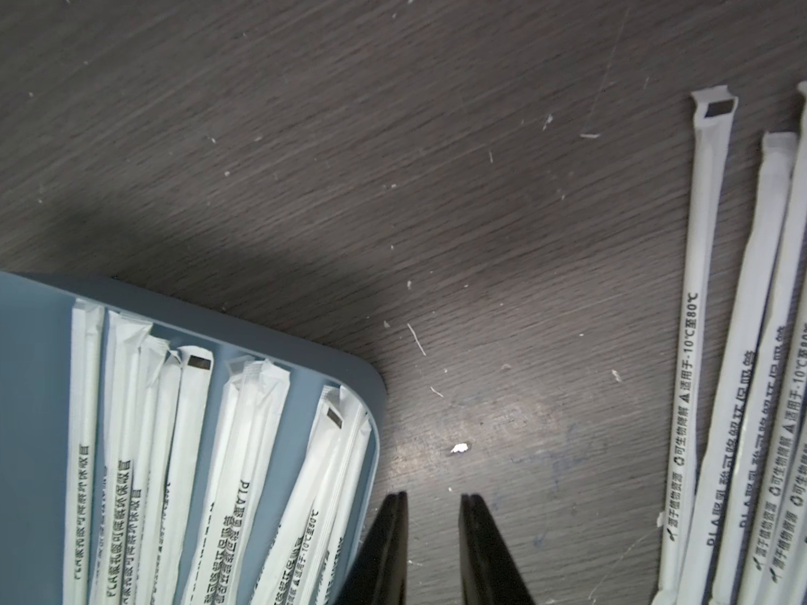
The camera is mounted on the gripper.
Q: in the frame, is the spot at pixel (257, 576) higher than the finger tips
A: No
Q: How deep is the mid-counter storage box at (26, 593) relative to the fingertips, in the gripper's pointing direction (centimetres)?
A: Around 4.4 centimetres
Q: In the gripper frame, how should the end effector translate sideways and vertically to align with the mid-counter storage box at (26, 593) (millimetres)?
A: Left by 230 millimetres, then down by 130 millimetres
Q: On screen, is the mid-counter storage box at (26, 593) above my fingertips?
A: No
